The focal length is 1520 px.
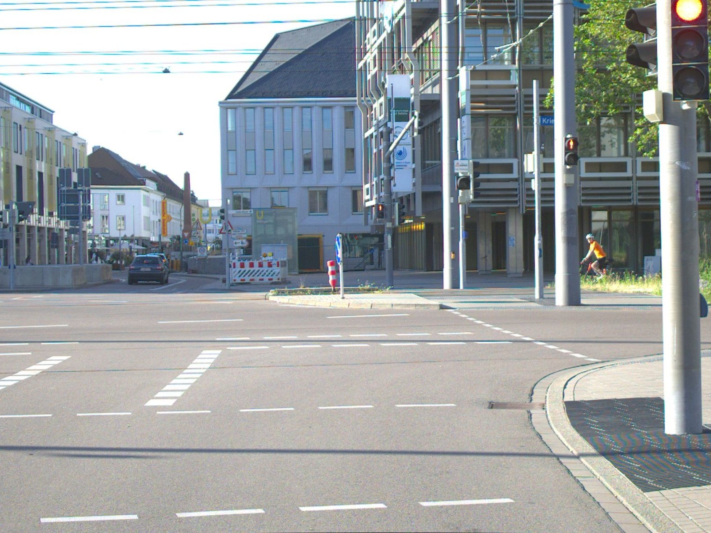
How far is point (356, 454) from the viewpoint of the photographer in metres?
10.6

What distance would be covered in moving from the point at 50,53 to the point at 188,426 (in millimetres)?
23058

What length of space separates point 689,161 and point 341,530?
6137 cm

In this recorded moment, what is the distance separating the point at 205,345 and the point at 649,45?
4448 cm

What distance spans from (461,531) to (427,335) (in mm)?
15111

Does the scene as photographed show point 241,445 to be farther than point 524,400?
No

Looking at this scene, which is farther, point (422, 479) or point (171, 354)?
point (171, 354)

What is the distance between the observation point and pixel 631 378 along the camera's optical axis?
15.9 m

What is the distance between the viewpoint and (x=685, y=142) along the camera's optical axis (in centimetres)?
6802

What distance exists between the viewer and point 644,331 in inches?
928

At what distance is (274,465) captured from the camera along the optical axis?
33.2 ft

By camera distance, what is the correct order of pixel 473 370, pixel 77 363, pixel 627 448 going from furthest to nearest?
pixel 77 363 > pixel 473 370 > pixel 627 448

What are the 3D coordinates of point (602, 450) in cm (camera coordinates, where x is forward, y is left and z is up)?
(1080, -175, -130)

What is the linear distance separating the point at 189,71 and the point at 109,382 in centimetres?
2203

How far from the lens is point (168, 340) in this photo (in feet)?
73.4

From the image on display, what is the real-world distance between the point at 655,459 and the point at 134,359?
984cm

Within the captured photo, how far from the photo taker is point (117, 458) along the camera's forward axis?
1044 cm

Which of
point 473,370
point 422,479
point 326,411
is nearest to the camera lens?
point 422,479

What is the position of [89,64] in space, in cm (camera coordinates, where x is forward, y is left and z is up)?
(3672, 639, 483)

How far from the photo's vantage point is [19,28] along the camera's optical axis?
3659cm

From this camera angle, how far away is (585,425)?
40.4 ft

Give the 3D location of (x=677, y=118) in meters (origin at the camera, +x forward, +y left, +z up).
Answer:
(61.60, -13.08, 5.98)

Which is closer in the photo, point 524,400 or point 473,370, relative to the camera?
point 524,400
